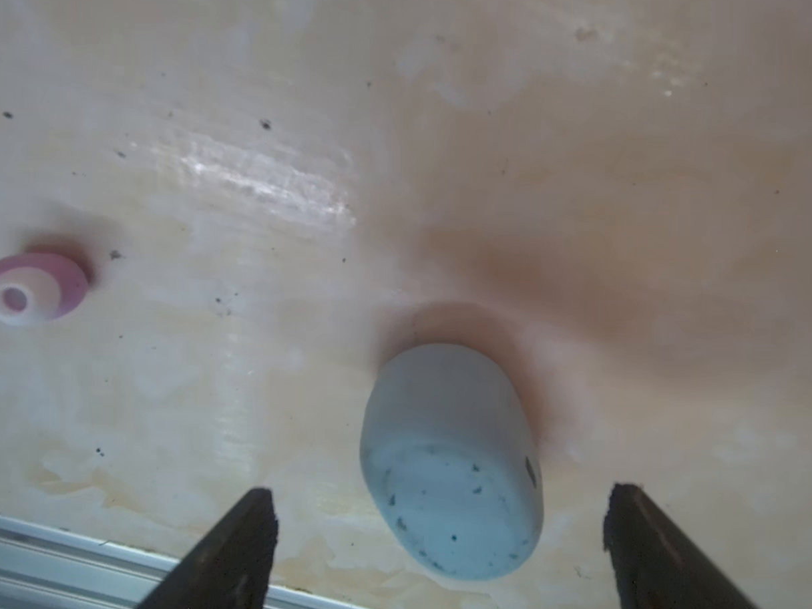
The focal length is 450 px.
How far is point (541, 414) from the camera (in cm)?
12.6
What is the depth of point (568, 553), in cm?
15.4
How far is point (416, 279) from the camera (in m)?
0.110
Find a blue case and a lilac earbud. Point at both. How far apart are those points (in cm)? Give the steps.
Blue case: at (453, 463), depth: about 9.8 cm
Lilac earbud: at (32, 288), depth: about 9.8 cm
Offset across the image: about 9.9 cm
Depth offset = 9.8 - 9.8 = 0.0 cm
Total distance = sqrt(offset across the image^2 + depth offset^2) = sqrt(9.9^2 + 0.0^2) = 9.9 cm
